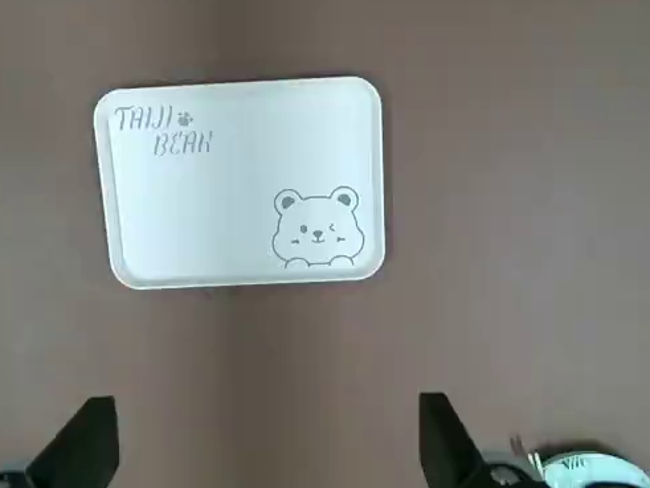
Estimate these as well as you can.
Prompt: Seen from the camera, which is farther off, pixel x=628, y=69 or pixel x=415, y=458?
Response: pixel x=415, y=458

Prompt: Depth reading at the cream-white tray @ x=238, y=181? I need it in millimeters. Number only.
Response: 556

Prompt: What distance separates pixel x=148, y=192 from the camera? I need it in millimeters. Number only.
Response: 556

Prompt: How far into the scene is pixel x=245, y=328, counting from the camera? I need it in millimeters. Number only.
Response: 595

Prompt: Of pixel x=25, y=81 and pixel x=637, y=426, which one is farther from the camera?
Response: pixel x=637, y=426

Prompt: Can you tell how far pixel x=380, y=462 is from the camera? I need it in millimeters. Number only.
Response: 637

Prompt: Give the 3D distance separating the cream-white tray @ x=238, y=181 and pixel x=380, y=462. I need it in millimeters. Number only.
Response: 378

